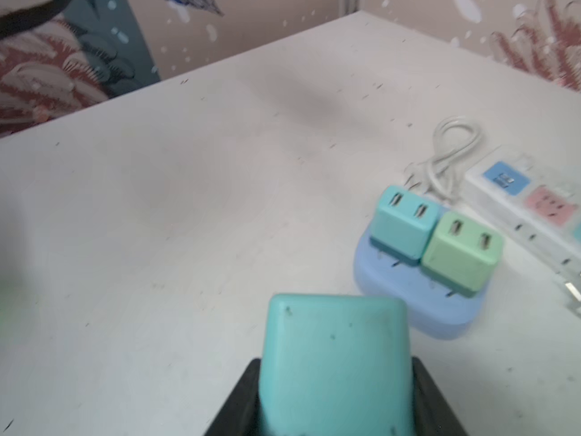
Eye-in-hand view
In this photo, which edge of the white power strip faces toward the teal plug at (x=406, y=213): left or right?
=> left
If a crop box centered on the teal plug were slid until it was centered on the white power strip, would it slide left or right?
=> right
